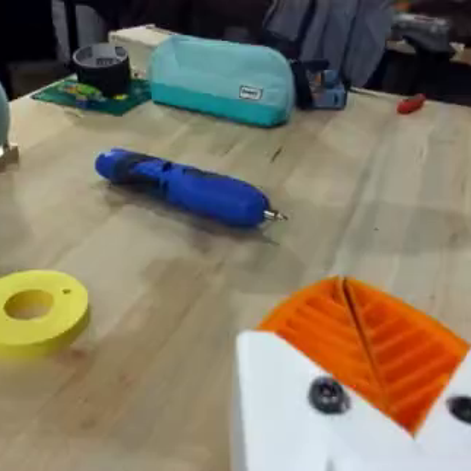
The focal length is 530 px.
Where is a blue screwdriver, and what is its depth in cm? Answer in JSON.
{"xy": [220, 197], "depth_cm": 51.4}
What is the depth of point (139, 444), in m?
0.327
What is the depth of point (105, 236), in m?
0.514
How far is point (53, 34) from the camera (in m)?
2.045
